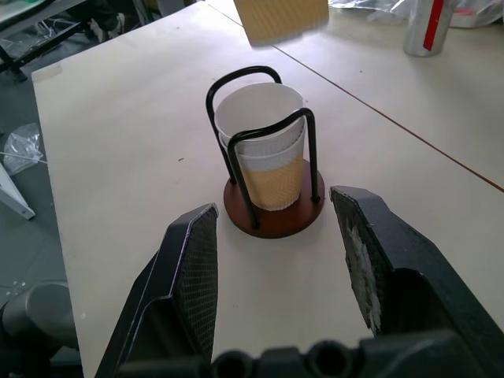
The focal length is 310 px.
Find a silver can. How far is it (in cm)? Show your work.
Location: (425, 27)
Opposite edges: (408, 23), (446, 31)
Size in the image = sqrt((446 - 408)^2 + (31 - 23)^2) = 39 px
Actual size: about 4.9 cm
Depth = focal length * actual size / size in the image = 310 * 4.9 / 39 = 38.9 cm
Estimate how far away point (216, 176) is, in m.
0.349
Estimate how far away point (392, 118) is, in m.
0.366
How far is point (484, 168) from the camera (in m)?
0.306
